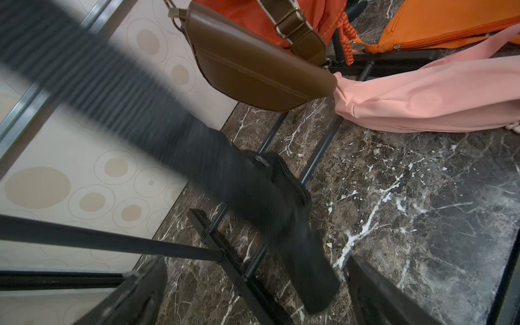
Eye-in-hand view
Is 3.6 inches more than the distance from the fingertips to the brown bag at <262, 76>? no
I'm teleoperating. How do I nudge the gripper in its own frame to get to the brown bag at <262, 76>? 0.3 inches right, 2.9 inches up, 8.5 inches forward
